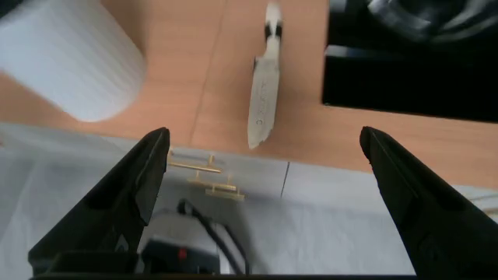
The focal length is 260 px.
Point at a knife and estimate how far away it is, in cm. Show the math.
Location: (265, 76)
Edges: (253, 74), (278, 77)
Size in pixels = √((278 - 253)² + (77 - 74)²) = 25 px
True size ≈ 4.2 cm
Depth = focal length × true size / size in pixels = 260 × 4.2 / 25 = 43.7 cm
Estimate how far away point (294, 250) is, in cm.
110.9
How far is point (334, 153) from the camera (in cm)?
38.1
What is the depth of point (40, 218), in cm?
128.6
